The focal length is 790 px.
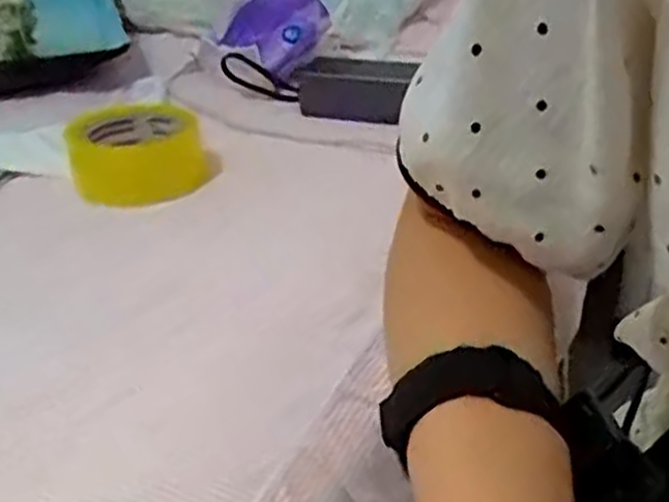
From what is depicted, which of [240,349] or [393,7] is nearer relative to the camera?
[240,349]

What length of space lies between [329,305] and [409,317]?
0.529 ft

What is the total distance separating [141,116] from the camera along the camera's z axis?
0.692 m

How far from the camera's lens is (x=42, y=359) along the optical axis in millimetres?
478

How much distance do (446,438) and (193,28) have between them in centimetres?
87.5

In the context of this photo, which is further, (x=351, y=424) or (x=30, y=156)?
(x=30, y=156)

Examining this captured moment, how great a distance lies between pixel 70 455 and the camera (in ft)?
1.304

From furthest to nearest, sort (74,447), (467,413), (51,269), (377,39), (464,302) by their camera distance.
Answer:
(377,39) → (51,269) → (74,447) → (464,302) → (467,413)

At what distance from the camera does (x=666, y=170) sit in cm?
25.5

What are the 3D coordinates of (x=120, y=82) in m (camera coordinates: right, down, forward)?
(-0.234, -0.185, 0.892)

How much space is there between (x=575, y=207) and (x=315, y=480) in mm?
199

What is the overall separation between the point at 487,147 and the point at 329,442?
20.0cm

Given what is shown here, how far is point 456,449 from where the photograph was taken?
10.21 inches

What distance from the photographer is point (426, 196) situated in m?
0.324

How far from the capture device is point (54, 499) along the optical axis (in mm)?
371

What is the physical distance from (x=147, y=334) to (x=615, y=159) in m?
0.317

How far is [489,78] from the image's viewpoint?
0.908ft

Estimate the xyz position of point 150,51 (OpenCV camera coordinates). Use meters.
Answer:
(-0.209, -0.227, 0.925)

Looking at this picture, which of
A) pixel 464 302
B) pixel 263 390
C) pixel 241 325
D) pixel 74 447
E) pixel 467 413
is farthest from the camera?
pixel 241 325

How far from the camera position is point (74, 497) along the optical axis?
37.2 cm

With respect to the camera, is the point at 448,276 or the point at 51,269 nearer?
the point at 448,276

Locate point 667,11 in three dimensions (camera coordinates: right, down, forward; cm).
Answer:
(9.7, -6.9, 22.9)

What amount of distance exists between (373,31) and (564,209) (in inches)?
29.09
